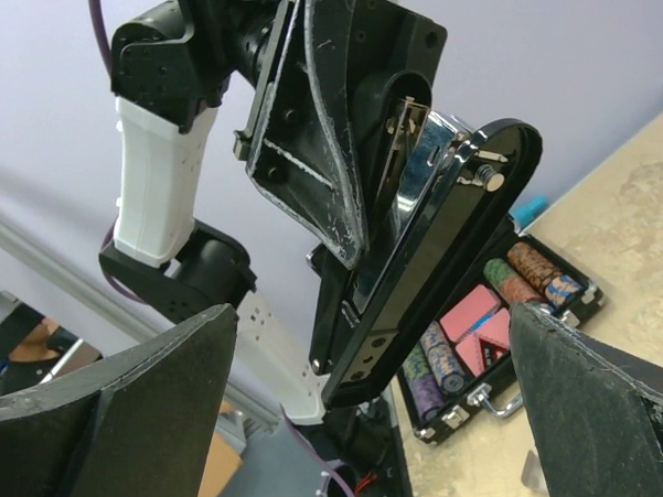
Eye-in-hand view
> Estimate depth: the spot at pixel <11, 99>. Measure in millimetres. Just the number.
765
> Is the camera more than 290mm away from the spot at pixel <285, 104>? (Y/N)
N
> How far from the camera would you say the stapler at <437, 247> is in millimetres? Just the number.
176
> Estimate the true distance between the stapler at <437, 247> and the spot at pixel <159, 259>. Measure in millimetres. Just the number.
309
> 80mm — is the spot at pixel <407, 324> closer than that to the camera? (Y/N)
N
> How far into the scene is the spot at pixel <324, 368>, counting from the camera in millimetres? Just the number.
230
